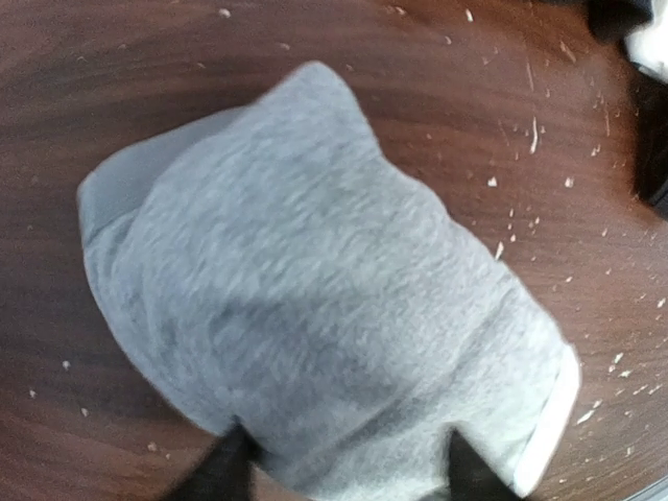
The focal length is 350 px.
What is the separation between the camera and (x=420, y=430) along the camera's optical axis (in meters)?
0.11

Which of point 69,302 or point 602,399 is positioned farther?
point 602,399

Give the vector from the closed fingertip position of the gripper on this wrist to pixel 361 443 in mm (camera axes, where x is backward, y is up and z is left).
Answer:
(-8, -6, -5)

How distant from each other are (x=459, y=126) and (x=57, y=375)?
200 millimetres

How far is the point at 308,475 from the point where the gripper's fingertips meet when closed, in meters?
0.02

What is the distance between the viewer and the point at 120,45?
109mm

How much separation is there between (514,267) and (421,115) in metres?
0.07

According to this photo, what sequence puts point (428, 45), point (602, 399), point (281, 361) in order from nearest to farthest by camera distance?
point (281, 361) → point (428, 45) → point (602, 399)

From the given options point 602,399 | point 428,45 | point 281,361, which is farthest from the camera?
point 602,399

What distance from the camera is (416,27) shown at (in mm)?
125

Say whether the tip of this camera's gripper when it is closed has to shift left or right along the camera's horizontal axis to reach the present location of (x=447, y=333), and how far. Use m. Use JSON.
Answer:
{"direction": "right", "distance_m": 0.033}

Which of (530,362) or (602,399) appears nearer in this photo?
(530,362)

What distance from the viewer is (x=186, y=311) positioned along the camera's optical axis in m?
0.10

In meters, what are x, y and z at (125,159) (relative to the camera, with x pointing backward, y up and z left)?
(-0.106, 0.037, 0.078)

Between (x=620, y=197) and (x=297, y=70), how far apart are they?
17.0 centimetres

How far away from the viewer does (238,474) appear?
74mm

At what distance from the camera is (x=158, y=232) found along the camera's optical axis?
96 mm

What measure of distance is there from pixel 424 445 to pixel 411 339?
0.128ft

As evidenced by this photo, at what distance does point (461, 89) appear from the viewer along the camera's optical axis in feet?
0.42

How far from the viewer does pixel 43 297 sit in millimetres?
110

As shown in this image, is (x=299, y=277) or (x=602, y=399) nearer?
(x=299, y=277)

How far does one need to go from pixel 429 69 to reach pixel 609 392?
7.58 inches

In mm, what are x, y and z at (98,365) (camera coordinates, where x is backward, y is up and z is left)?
(-114, -43, 100)

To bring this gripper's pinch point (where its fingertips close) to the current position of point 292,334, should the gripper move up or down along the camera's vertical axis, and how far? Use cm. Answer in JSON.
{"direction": "up", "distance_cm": 3.1}

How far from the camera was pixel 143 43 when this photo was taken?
110 millimetres

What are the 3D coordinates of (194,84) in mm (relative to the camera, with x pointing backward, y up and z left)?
(-115, 68, 57)

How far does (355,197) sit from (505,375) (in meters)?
0.08
